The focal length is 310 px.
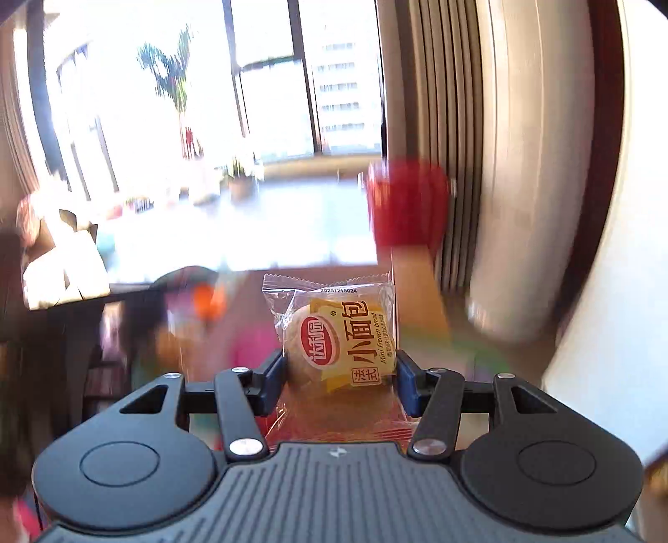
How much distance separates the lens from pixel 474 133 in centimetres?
87.4

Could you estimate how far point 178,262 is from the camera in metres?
1.80

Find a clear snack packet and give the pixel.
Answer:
(336, 338)

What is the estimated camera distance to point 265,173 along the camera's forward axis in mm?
2749

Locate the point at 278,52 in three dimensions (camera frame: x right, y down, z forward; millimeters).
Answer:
(-533, -2049, 2199)

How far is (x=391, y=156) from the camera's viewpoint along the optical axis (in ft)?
3.31

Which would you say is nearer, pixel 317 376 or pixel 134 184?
pixel 317 376

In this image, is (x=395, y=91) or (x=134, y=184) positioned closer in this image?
(x=395, y=91)

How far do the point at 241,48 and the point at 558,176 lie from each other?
280.4cm

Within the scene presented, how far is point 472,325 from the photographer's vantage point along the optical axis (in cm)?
110.5

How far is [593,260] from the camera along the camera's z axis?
0.80 m

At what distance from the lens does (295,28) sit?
204.4 centimetres

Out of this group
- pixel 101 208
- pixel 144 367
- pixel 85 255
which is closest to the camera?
pixel 144 367

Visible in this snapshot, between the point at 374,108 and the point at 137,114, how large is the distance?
8.332 feet

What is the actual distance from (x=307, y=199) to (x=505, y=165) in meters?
1.75

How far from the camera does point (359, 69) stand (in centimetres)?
227.2

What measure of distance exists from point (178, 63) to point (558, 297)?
3.27 m

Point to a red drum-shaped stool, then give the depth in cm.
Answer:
(407, 205), 88.6 cm

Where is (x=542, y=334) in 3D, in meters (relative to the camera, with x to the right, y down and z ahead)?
(0.777, 0.198, 0.994)
